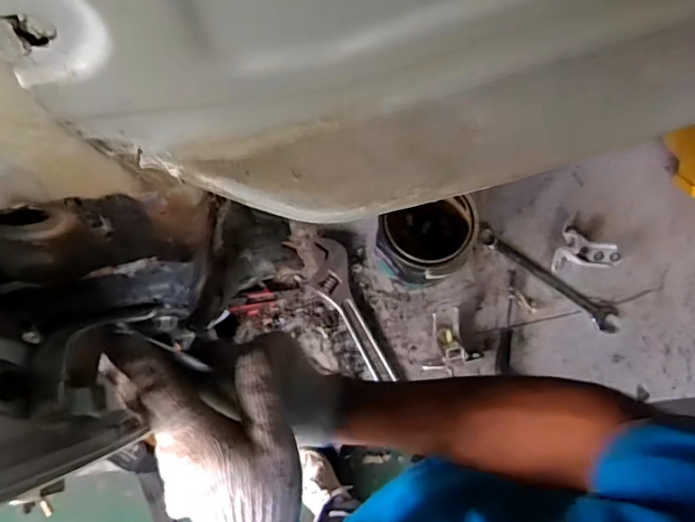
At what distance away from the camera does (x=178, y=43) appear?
4.54 inches

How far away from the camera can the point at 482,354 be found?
3.090ft

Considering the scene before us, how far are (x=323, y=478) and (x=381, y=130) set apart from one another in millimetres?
1290

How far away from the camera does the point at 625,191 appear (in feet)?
3.255

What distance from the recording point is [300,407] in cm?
44.6

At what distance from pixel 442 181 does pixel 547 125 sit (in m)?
0.030

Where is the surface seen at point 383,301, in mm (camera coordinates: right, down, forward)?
(64, 71, 967)

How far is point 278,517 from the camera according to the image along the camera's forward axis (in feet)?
1.111

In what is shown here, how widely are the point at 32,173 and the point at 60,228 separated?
63 millimetres

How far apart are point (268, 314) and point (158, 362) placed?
611 mm

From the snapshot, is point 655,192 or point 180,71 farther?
point 655,192

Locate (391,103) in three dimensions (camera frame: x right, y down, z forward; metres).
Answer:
(0.012, -0.043, 0.146)

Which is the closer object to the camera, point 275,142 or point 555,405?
point 275,142

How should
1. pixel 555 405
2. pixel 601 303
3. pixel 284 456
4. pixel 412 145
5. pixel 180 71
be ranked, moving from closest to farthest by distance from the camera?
pixel 180 71 < pixel 412 145 < pixel 284 456 < pixel 555 405 < pixel 601 303

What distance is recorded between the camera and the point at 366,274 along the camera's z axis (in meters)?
0.973

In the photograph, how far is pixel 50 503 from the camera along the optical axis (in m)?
1.380

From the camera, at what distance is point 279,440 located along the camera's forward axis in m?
0.346

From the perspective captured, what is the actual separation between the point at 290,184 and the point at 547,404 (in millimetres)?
339

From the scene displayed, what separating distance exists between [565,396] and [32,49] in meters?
0.411

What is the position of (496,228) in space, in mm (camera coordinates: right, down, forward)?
(283, -61, 1020)

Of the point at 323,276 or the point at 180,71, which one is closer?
the point at 180,71

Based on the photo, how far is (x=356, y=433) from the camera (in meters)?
0.446

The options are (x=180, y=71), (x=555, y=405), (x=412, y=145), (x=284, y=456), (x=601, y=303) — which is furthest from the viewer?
(x=601, y=303)
